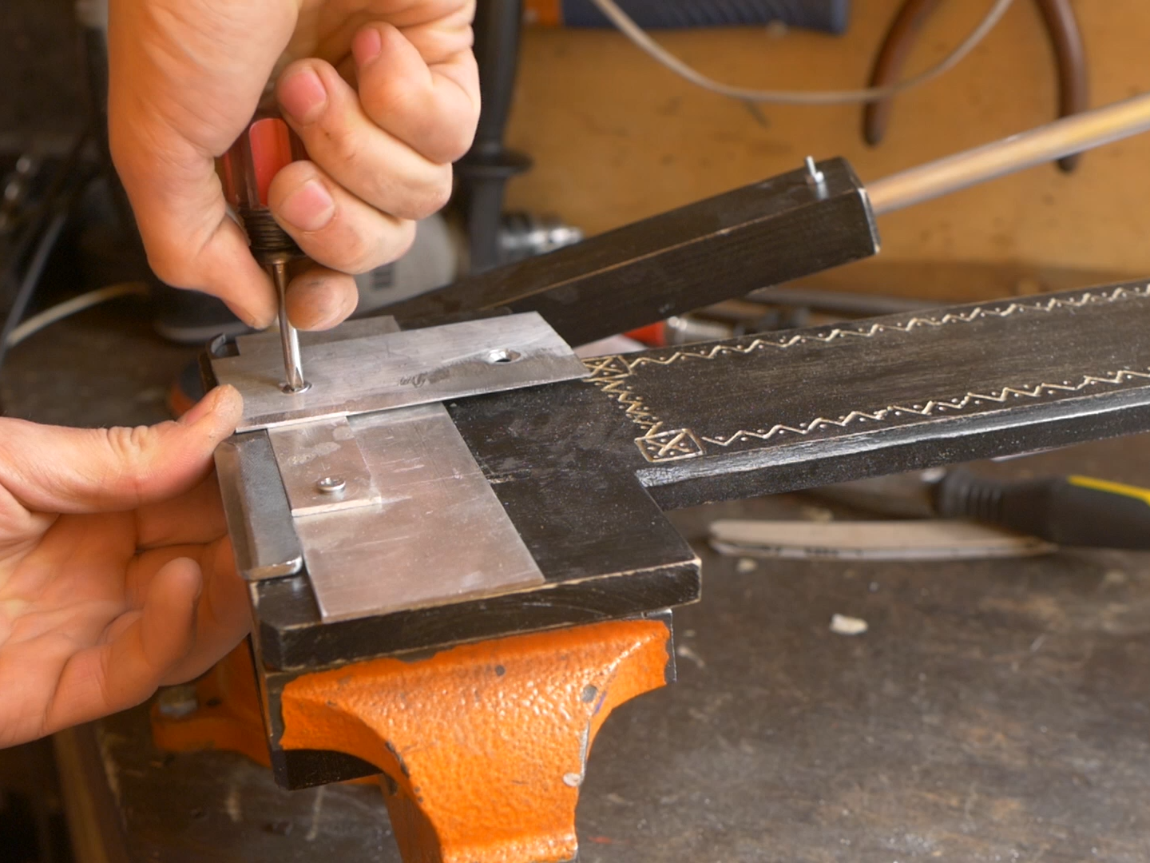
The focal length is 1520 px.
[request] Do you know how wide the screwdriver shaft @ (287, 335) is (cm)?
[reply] 0.7 centimetres.
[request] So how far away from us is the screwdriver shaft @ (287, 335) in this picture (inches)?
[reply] 21.5 inches.
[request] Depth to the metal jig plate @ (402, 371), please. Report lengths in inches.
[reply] 22.2 inches.
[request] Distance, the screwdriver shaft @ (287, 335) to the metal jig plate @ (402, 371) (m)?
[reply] 0.046 metres.
